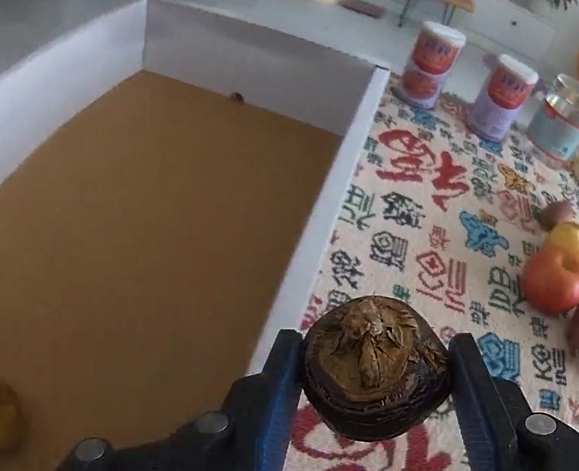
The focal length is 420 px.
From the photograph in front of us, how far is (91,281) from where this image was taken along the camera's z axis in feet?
0.967

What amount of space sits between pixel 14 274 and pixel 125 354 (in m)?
0.118

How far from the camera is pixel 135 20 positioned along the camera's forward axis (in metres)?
0.425

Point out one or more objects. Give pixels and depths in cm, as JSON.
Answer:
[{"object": "white box", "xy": [256, 28], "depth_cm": 41.5}, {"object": "dark brown dried fruit", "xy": [374, 376], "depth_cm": 9.3}]

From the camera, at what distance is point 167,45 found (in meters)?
0.459

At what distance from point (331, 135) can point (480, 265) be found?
21.8cm

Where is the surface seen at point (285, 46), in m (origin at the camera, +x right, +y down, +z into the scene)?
(-0.010, -0.199, 0.419)

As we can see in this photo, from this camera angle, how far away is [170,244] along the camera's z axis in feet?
1.090

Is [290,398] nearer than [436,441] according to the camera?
Yes

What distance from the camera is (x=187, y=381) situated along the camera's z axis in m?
0.261

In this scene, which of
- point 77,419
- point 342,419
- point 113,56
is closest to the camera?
point 342,419

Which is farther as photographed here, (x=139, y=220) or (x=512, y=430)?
(x=139, y=220)

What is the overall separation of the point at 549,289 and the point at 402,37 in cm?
228.5

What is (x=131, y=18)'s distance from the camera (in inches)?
16.36

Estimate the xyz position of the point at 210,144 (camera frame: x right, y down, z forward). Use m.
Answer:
(-0.082, -0.092, 0.420)

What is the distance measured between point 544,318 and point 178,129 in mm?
420

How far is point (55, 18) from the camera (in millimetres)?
1738

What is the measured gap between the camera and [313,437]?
0.839ft
